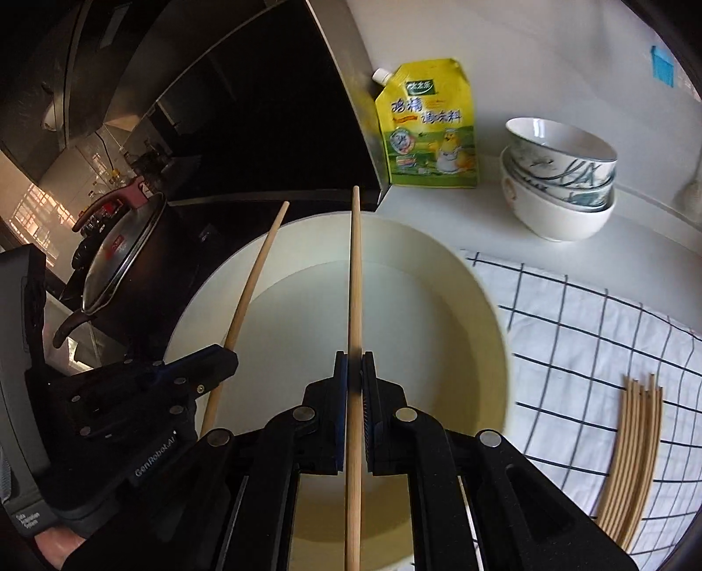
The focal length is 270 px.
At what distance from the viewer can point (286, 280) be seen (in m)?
0.289

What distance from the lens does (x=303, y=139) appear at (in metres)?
0.316

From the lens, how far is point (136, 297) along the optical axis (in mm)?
231

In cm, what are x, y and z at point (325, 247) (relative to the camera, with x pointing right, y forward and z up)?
(-2.7, 26.5, 5.3)

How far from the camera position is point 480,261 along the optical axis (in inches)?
9.42

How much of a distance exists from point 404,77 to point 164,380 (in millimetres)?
382

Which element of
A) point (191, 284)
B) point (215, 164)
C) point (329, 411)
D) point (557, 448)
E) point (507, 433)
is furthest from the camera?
point (215, 164)

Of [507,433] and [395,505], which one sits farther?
[395,505]

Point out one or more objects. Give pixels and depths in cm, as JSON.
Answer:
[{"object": "yellow pouch", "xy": [428, 128], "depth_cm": 28.3}]

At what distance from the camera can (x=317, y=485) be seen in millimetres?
172

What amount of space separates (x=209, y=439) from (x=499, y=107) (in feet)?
1.253

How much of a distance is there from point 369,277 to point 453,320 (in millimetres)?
89

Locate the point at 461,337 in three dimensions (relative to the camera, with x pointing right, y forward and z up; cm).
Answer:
(8.6, 19.9, -3.0)

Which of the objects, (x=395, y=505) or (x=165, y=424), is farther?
(x=395, y=505)

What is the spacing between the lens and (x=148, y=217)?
23.4 cm

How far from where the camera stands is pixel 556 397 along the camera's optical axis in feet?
0.544

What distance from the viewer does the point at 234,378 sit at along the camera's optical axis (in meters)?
0.247

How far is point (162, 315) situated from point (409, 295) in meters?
0.283
